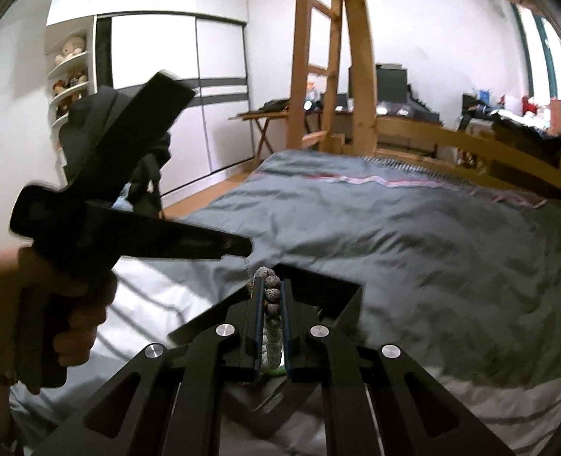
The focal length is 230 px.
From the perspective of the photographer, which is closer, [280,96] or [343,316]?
[343,316]

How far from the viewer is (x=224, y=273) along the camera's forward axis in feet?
1.069

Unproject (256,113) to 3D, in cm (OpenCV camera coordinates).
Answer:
(-20.9, -104.8, 192.4)

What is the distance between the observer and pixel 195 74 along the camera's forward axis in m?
1.774

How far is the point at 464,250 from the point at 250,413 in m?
0.439

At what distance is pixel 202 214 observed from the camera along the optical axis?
1.651ft

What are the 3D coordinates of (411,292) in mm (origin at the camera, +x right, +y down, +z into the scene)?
(185, 90, 280)

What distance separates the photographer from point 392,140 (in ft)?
5.901

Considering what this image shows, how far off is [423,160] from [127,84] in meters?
2.077

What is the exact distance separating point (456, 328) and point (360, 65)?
0.916 m

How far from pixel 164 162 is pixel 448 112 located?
85.62 inches

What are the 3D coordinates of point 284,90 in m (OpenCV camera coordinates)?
(0.058, -1.492, 2.180)

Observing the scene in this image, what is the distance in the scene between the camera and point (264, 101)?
239.6cm

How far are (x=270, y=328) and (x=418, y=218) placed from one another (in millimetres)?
434

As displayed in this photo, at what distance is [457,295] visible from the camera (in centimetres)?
27.1

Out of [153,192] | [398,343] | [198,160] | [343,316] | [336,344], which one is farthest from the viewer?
[198,160]

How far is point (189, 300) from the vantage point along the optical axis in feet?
0.961

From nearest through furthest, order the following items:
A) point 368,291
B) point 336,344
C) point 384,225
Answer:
point 336,344, point 368,291, point 384,225

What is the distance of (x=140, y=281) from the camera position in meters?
0.316

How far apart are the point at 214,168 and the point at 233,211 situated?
2.028 meters

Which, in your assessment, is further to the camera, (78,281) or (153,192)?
(153,192)

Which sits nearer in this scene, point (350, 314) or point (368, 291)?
point (350, 314)

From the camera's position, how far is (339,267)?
335 mm
